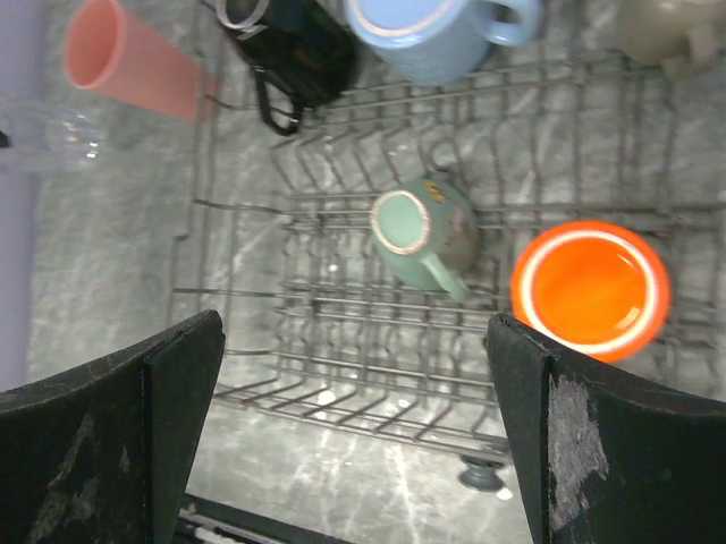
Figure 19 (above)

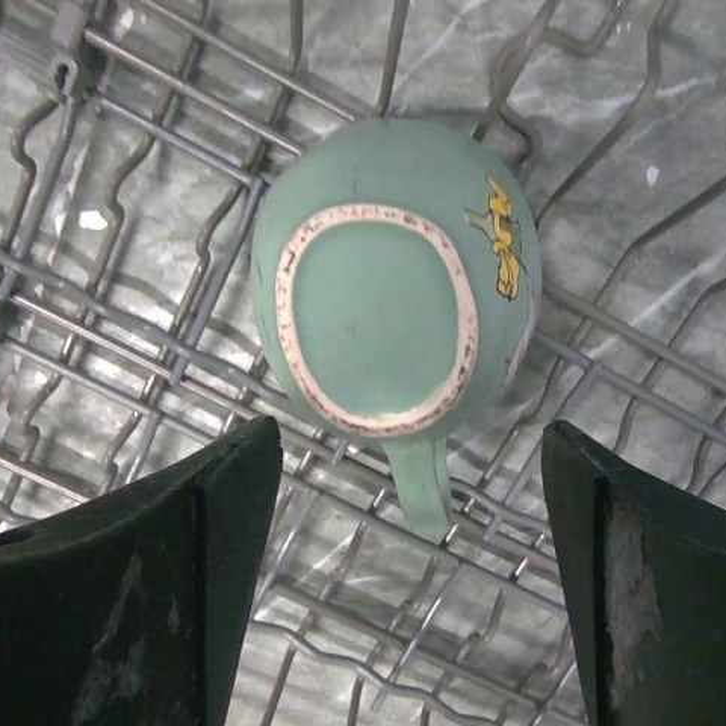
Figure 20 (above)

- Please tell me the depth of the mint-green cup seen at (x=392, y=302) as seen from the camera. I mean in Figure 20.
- 12.3 centimetres.
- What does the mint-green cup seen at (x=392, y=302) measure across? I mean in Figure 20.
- 7.1 centimetres.
